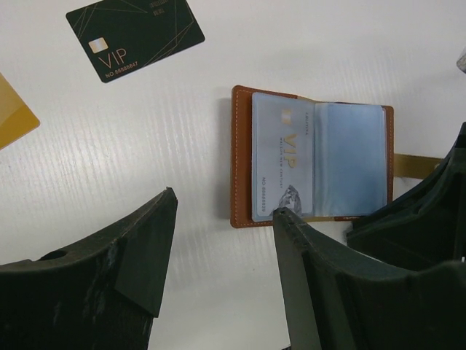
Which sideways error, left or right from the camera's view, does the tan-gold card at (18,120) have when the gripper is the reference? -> left
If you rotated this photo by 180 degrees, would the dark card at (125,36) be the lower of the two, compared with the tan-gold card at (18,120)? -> yes
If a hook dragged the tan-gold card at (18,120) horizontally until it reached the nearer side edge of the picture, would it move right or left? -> left
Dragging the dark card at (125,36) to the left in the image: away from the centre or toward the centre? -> away from the centre
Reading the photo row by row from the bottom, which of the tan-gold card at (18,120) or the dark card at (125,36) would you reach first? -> the tan-gold card
